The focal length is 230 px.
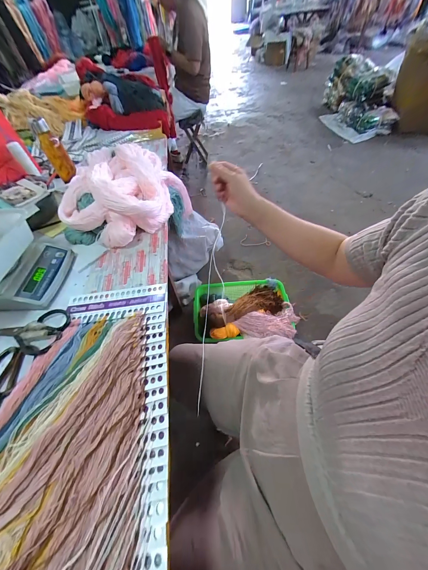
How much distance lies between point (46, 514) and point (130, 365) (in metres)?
0.214

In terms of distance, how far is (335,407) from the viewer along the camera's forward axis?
266 mm

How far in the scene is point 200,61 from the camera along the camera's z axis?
2.050 metres

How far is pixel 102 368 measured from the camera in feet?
1.402

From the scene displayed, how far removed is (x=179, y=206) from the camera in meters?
0.842

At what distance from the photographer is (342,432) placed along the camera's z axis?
0.247 metres

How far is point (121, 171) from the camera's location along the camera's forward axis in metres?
0.770

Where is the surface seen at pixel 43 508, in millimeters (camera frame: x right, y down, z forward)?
(-234, 307, 310)

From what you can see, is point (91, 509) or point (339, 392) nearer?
point (339, 392)

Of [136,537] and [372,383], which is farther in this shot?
[136,537]

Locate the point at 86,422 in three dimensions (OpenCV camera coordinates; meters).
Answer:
(-0.209, 0.225, 0.370)

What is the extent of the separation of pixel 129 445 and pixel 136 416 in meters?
0.041

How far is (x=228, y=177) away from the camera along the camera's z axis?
45.8 cm

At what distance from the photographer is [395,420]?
196 mm

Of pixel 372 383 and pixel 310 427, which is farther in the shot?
pixel 310 427

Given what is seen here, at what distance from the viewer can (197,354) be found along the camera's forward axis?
64.3 centimetres

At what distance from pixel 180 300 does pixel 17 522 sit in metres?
0.905

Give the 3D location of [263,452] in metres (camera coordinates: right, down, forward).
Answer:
(0.084, 0.283, 0.383)

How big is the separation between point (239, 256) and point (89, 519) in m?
1.329

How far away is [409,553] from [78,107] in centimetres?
189.9

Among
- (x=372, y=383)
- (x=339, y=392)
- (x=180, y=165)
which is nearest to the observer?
(x=372, y=383)

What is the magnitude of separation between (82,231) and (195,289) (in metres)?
0.647

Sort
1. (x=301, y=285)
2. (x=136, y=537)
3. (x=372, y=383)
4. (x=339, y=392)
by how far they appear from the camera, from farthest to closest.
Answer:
(x=301, y=285), (x=136, y=537), (x=339, y=392), (x=372, y=383)
